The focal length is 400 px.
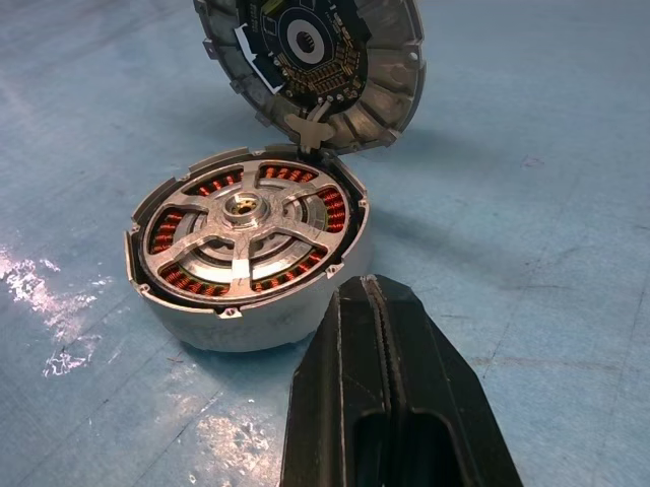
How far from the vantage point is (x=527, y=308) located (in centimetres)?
15.6

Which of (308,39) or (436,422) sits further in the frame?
(308,39)

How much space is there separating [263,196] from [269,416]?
8.5 cm

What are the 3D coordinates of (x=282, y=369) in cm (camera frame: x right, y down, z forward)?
(-1.4, 4.6, 15.0)

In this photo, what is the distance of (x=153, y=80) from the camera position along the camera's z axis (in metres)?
0.352

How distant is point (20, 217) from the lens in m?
0.235

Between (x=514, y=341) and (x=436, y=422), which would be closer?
(x=436, y=422)

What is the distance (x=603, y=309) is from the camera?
15.1 centimetres

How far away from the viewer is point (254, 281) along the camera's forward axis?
14.1cm

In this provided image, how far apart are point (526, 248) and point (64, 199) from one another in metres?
0.257

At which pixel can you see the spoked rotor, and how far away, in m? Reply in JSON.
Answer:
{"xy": [243, 229], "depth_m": 0.156}

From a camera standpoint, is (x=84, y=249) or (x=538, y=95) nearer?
(x=84, y=249)

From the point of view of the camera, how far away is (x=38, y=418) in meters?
0.148

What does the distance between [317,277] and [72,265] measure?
0.465 feet

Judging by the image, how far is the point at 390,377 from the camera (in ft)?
0.219

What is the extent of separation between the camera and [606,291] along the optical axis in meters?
0.156

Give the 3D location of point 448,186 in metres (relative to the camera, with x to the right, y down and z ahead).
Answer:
(0.066, -0.032, 0.207)

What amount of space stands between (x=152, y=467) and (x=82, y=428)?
1.32 inches
